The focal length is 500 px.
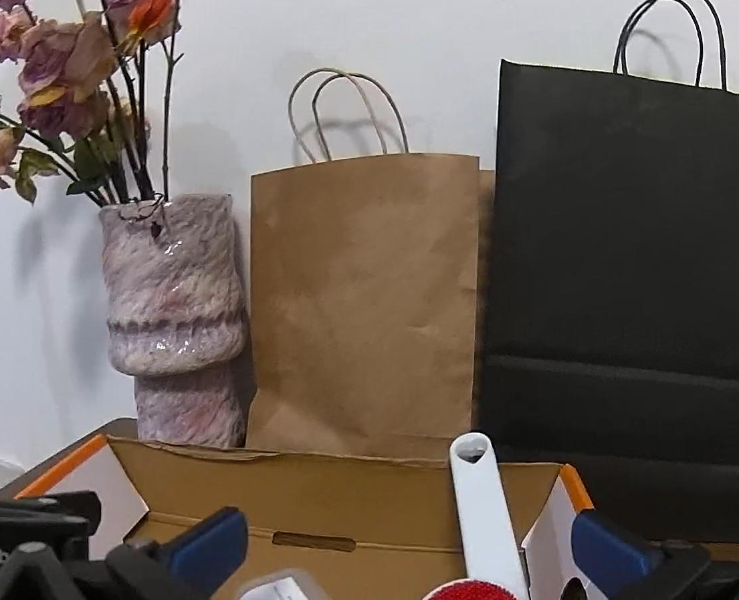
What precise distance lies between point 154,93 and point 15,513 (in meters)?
0.477

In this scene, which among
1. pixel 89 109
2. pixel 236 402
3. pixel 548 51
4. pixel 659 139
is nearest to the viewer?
pixel 659 139

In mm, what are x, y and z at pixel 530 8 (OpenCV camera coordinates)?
(132, -267, 371)

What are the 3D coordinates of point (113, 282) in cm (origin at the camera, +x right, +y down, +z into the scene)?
(-21.8, -2.3, 38.5)

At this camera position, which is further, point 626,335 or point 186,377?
point 186,377

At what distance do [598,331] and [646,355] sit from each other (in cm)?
3.7

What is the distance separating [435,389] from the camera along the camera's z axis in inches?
14.33

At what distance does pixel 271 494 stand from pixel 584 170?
294 millimetres

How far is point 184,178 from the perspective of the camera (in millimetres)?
493

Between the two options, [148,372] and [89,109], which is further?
[148,372]

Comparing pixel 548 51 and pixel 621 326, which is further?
pixel 548 51

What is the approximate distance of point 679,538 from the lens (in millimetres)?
280

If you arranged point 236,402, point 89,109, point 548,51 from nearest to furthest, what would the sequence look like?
point 89,109, point 548,51, point 236,402

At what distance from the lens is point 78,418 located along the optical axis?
615 millimetres

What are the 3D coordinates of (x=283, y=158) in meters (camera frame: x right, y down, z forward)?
(-0.083, -0.137, 0.460)

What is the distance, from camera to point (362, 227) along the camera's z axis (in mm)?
384

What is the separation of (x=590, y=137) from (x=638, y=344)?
0.450ft

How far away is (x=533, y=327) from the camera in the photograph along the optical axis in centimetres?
30.7

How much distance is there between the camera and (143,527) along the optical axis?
31.6cm

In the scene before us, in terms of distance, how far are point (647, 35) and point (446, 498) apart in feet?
1.375

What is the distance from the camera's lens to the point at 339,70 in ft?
1.304

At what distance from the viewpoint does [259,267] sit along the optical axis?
17.29 inches

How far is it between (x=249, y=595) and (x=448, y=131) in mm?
377
